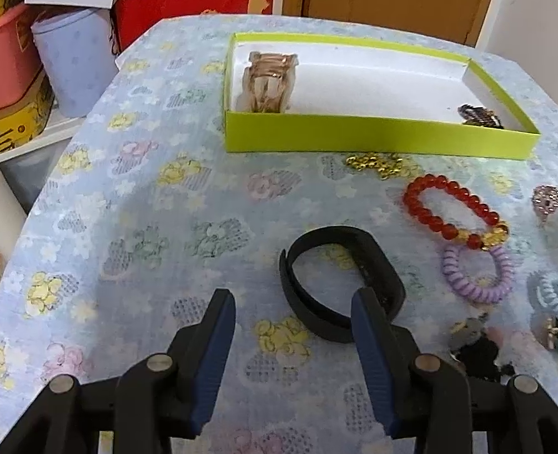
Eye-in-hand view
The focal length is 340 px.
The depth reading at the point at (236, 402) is 0.136m.
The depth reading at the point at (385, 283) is 0.162m.
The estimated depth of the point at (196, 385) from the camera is 0.074m.
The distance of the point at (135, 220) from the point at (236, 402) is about 0.119m.
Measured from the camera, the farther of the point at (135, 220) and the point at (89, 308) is the point at (135, 220).
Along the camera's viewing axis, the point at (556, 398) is 0.130m out.
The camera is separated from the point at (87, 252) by 0.176m.
